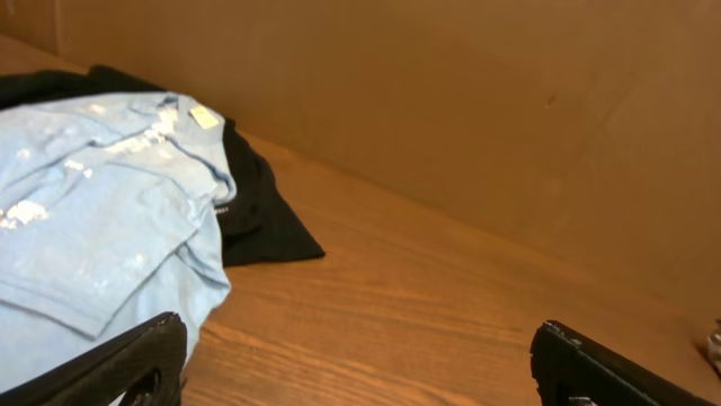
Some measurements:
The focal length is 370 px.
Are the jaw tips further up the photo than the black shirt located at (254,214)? no
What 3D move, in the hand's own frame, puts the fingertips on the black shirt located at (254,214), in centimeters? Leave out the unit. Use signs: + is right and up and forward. (-11.5, -11.1, 27.7)
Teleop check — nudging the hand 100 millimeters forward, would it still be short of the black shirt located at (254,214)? yes
